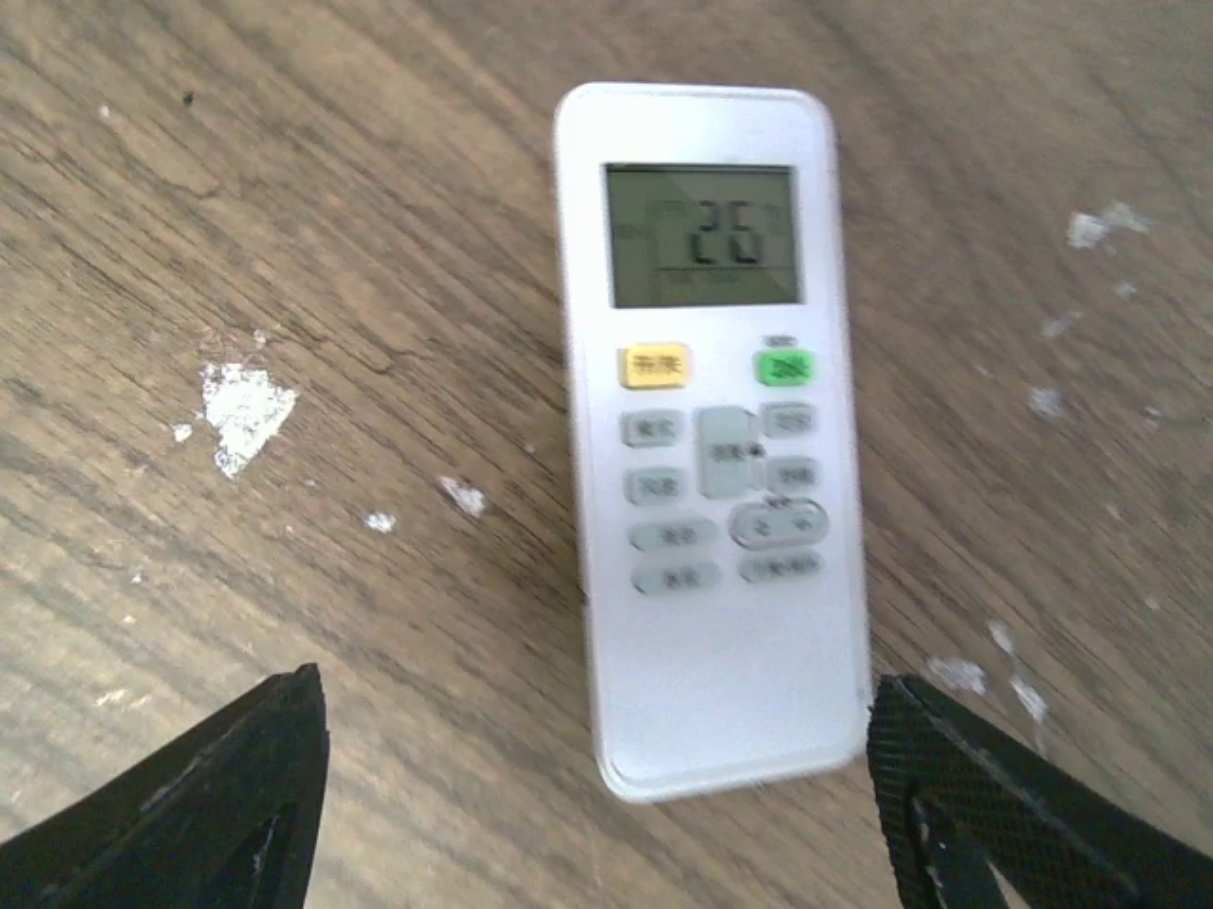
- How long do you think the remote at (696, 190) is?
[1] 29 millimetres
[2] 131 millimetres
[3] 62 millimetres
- [2]
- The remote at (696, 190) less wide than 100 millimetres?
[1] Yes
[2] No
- [1]
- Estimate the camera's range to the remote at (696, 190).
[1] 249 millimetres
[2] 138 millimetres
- [2]
